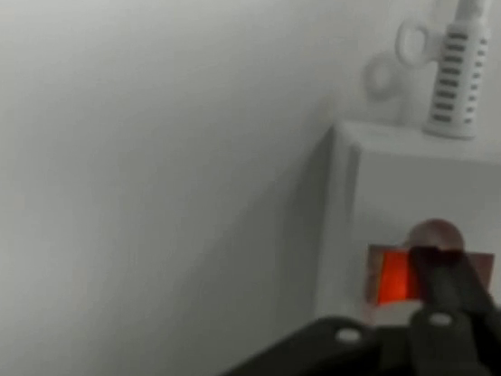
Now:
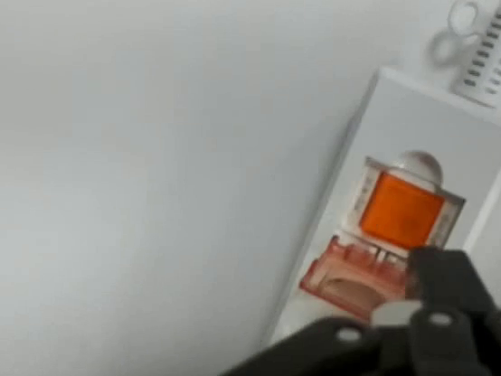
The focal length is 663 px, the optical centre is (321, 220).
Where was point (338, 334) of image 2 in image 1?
on the gripper
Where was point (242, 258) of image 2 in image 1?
out of view
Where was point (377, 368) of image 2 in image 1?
on the gripper
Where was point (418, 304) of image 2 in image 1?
on the gripper
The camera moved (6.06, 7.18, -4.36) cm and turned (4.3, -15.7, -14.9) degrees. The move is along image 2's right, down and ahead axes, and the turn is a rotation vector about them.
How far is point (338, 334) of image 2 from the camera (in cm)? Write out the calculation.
In image 1: it moves with the camera, so can't triangulate
Estimated depth ≈ 11.9 cm
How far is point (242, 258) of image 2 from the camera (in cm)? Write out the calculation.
In image 1: out of view, so can't triangulate
Estimated depth ≈ 26.0 cm
